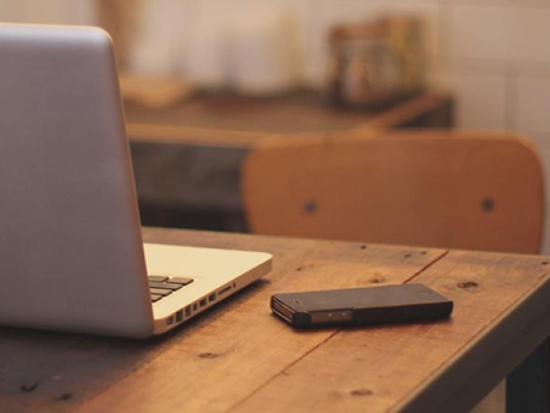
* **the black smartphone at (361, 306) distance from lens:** 122.3 centimeters
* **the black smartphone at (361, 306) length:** 11.0 centimeters
